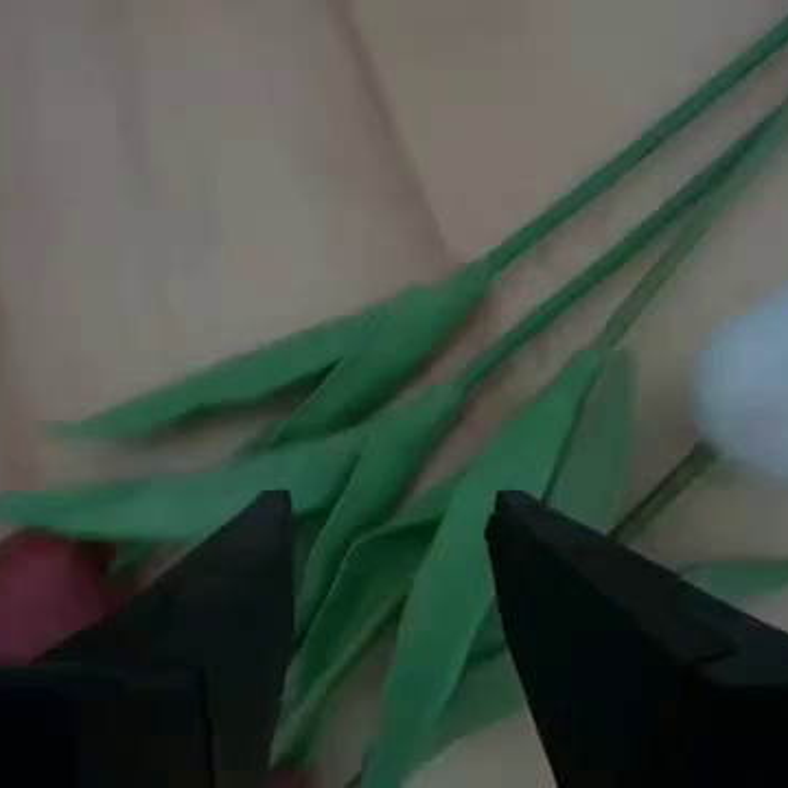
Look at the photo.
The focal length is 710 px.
**Question:** sideways move needed to align with the leaf at (736, 581)?
Options: right by 7.3 centimeters | left by 7.3 centimeters
**Answer:** right by 7.3 centimeters

**Question:** How far is the stem at (716, 84) from where the picture was taken?
Options: 16.8 centimeters | 31.0 centimeters | 57.2 centimeters
**Answer:** 16.8 centimeters

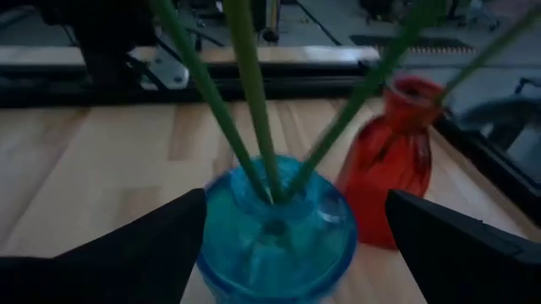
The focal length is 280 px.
**Question:** sideways move needed to align with the blue vase?
**Answer:** left by 0.8 centimeters

**Question:** How far is the blue vase from where the picture was taken?
Options: 4.7 centimeters | 2.2 centimeters | 10.2 centimeters
**Answer:** 10.2 centimeters

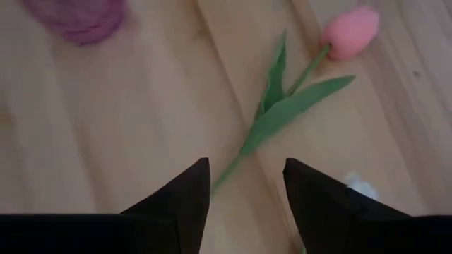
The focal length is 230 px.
**Question:** sideways move needed to align with the leaf at (273, 94)?
Options: left by 2.6 centimeters | right by 2.6 centimeters
**Answer:** right by 2.6 centimeters

**Question:** How far is the green stem at (314, 63) from where the picture was taken?
Options: 19.3 centimeters | 37.0 centimeters | 10.1 centimeters
**Answer:** 19.3 centimeters

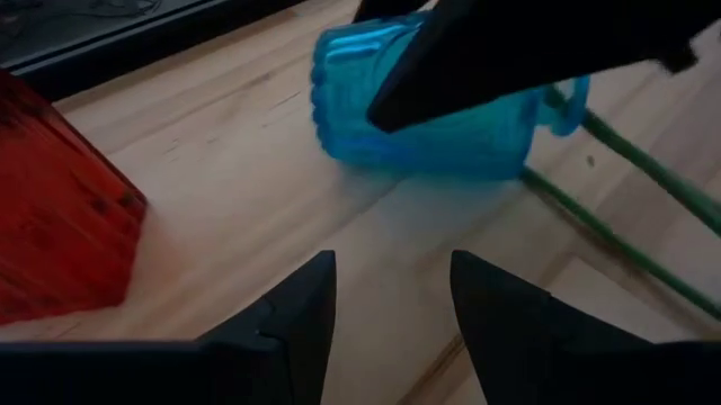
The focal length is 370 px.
**Question:** sideways move needed to align with the blue vase?
Options: left by 2.7 centimeters | right by 2.7 centimeters
**Answer:** right by 2.7 centimeters

**Question:** How far is the blue vase from where the picture was taken?
Options: 7.1 centimeters | 12.2 centimeters
**Answer:** 12.2 centimeters

